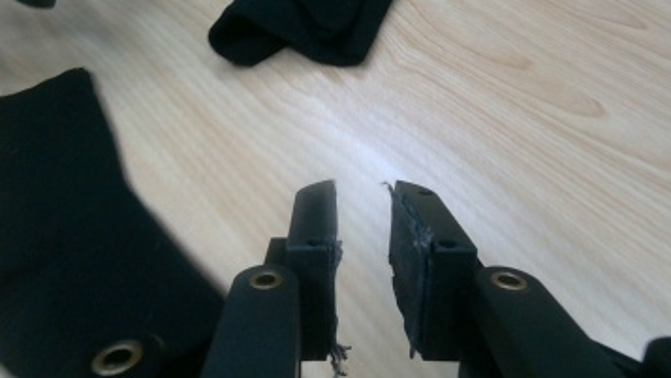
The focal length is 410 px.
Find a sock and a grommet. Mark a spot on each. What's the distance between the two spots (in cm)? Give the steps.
Sock: at (316, 14), depth ≈ 21.7 cm
Grommet: at (119, 356), depth ≈ 6.1 cm
Gap in the image plane ≈ 12.6 cm
Depth gap = 21.7 - 6.1 = 15.6 cm
Distance = √(gap in the image plane² + depth gap²) = √(12.6² + 15.6²) = 20.1 cm
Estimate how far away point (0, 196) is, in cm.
20.4
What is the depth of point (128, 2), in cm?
27.2
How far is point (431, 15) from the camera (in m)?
0.234
